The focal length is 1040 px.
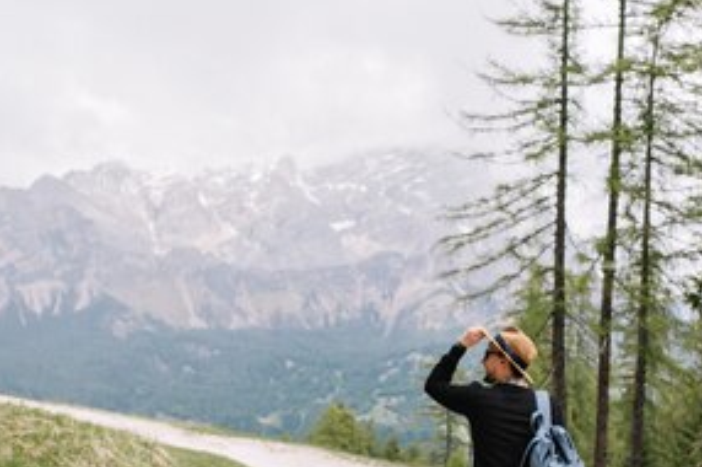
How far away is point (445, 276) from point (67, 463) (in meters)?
16.8

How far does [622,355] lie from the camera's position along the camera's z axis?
28252mm

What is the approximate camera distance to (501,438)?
581 centimetres

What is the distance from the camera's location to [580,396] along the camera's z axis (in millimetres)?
35937

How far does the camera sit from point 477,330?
18.7 feet

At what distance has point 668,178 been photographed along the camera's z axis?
92.7 ft

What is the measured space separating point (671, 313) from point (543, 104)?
664cm

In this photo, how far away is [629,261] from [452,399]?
22397 millimetres

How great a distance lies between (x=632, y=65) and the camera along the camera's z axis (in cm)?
2685

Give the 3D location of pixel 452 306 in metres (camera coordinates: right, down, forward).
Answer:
(2.56, 1.81, 25.72)

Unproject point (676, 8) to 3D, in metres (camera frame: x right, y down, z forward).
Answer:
(8.55, -5.89, 27.03)

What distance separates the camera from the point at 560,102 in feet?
92.1

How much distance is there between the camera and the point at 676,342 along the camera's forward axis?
90.7ft

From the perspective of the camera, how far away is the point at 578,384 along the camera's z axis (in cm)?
3379

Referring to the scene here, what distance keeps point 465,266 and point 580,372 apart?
695 cm

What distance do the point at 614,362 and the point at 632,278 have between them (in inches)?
141

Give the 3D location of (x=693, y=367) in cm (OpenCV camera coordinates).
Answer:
(980, 382, 2890)

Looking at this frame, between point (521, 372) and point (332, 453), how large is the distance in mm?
25375
